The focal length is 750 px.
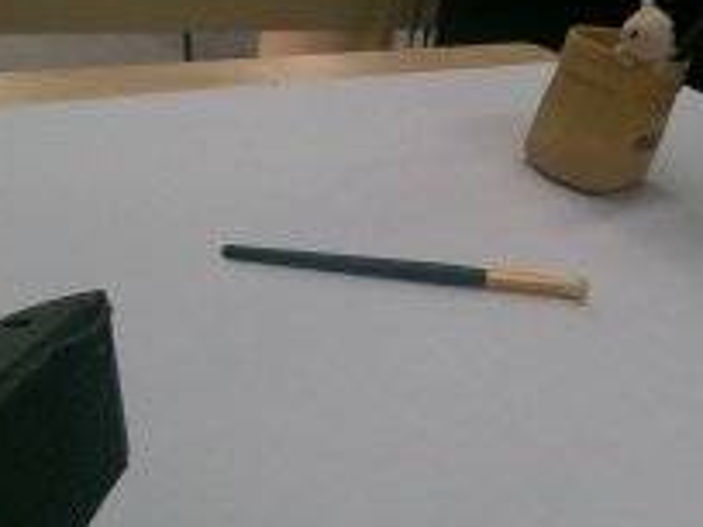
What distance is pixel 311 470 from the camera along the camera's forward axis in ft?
0.714

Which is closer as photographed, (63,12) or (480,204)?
(480,204)

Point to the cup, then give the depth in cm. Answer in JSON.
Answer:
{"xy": [601, 115], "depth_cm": 40.4}

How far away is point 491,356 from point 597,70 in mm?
200

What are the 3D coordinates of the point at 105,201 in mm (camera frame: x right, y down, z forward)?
(-105, -26, 333)

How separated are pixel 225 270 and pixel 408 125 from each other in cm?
20.9

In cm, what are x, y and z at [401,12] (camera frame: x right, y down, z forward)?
(13.7, -66.7, 202.9)

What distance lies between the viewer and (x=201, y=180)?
36.4cm

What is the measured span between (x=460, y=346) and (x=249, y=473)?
0.102 m

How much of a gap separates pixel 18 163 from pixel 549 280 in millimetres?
241

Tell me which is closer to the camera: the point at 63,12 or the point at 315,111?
the point at 315,111

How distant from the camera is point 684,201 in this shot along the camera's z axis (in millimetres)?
442

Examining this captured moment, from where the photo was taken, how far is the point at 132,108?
42.3cm

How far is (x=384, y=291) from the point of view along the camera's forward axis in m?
0.307

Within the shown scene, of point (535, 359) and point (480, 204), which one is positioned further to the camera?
point (480, 204)

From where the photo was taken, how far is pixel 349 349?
10.60 inches

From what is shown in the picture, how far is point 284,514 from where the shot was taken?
20.2 cm

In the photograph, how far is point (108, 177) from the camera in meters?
0.351
